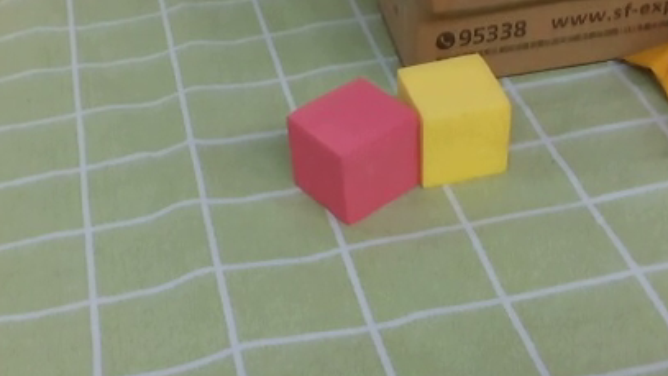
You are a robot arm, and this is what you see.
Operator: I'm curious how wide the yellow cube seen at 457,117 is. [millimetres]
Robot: Approximately 36 millimetres
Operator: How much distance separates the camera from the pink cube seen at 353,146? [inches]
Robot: Approximately 14.8 inches
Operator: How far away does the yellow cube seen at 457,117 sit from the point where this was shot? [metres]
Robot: Approximately 0.387 metres
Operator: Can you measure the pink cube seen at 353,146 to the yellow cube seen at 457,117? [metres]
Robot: Approximately 0.045 metres
